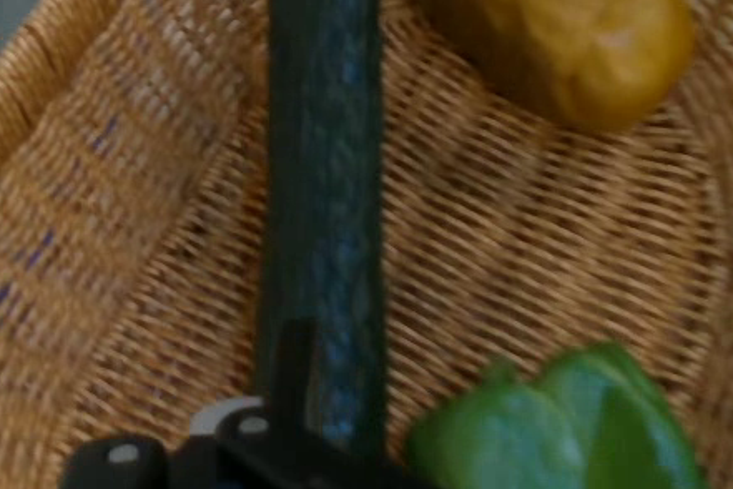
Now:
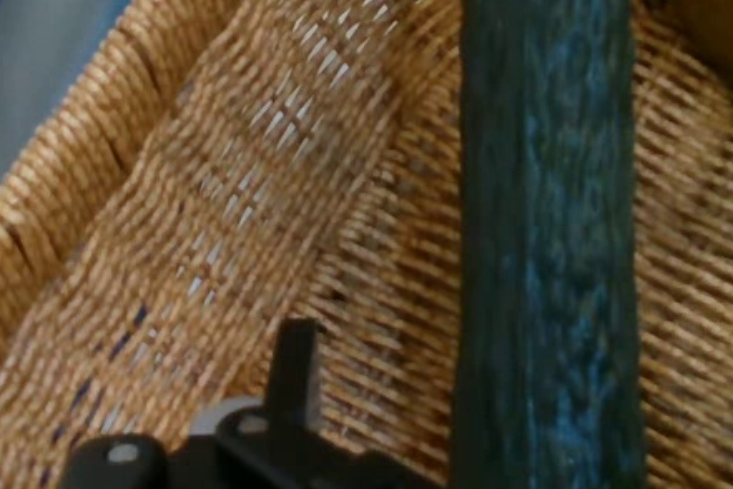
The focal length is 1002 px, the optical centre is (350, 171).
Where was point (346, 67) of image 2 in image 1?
[206, 64]
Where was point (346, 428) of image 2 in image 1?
[200, 319]
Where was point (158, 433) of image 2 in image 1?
[60, 320]
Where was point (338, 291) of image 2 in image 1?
[198, 225]
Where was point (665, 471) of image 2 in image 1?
[424, 342]
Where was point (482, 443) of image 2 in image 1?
[271, 301]
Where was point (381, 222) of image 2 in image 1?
[231, 175]
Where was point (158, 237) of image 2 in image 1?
[60, 179]
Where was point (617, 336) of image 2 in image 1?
[360, 227]
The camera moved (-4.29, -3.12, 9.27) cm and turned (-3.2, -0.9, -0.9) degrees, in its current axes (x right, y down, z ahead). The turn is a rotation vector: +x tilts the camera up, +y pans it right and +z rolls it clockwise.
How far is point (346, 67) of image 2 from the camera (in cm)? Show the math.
Same point in image 1: (206, 64)
Lens distortion: small
Corrected for the turn = (206, 64) rotated by (3.2, 0.9, 0.9) degrees = (223, 5)
Shift in x = 223 - 346 = -123 px
Pixels from centre = 223 - 350 = -127 px
Depth = (focal length * move right - pixels from centre * move ahead) / shift = (1002 * (-4.29) - (-127) * 9.27) / (-123) = (-4298.58 - (-1177.29)) / (-123) = -3121.29 / (-123) = 25.4 cm
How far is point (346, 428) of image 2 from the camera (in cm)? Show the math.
Same point in image 1: (200, 319)
Lens distortion: small
Corrected for the turn = (200, 319) rotated by (3.2, 0.9, 0.9) degrees = (215, 260)
Shift in y = 260 - 428 = -168 px
Pixels from centre = 260 - 171 = 89 px
Depth = (focal length * move down - pixels from centre * move ahead) / shift = (1002 * (-3.12) - 89 * 9.27) / (-168) = (-3126.24 - 825.03) / (-168) = -3951.27 / (-168) = 23.5 cm
